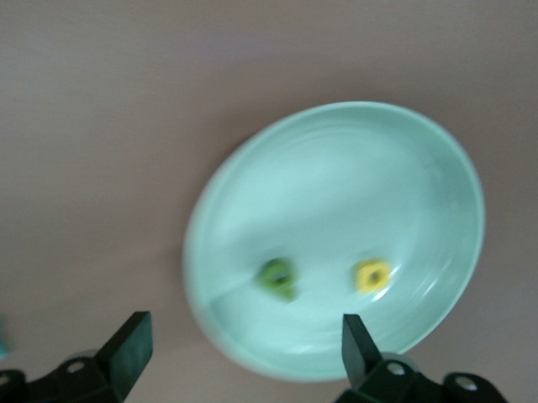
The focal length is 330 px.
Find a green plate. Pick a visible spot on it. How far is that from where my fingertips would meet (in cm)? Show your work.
Where the fingertips would meet: at (249, 321), depth: about 16.4 cm
Green plate: at (346, 184), depth: about 21.7 cm
Forward = object depth - fingertip depth = 21.7 - 16.4 = 5.3 cm
Right of the fingertips: about 6.1 cm
Down from the fingertips: about -7.2 cm
Straight-line distance = sqrt(forward^2 + right^2 + down^2) = sqrt(5.3^2 + 6.1^2 + (-7.2)^2) = 10.8 cm
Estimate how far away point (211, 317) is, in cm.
21.5
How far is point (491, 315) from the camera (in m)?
0.282
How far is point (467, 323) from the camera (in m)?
0.281
